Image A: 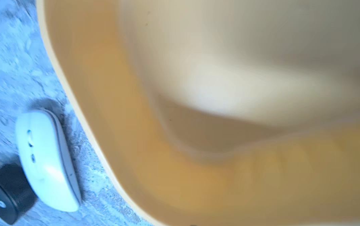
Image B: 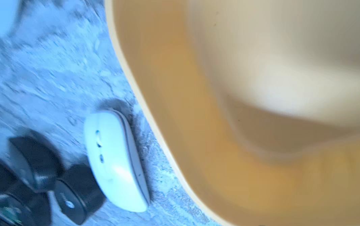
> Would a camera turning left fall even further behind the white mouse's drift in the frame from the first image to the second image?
Yes.
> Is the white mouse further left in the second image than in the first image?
No.
